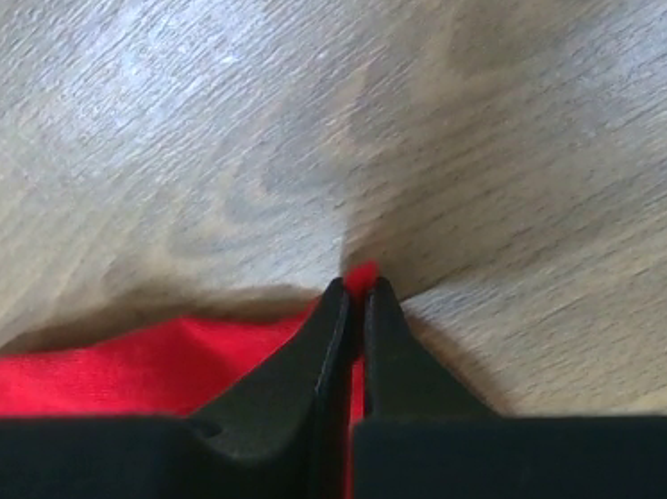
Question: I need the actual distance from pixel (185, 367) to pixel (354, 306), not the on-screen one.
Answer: approx. 2.1 inches

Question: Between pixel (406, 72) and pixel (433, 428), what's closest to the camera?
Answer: pixel (433, 428)

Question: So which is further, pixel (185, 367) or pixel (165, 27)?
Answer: pixel (185, 367)

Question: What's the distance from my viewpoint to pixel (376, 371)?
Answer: approx. 3.8 inches

